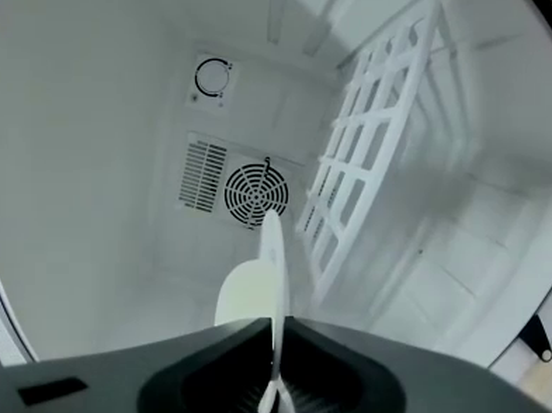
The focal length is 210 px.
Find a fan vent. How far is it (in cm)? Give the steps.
Pixel: (245, 194)
Endpoints: (227, 209), (283, 176)
Size in pixels = sqrt((283 - 227)^2 + (209 - 176)^2) = 65 px
Physical size ≈ 8.2 cm
Depth = focal length * physical size / size in pixels = 210 * 8.2 / 65 = 26.5 cm
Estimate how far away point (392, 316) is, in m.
0.29
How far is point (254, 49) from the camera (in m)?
0.20
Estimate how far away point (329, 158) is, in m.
0.17
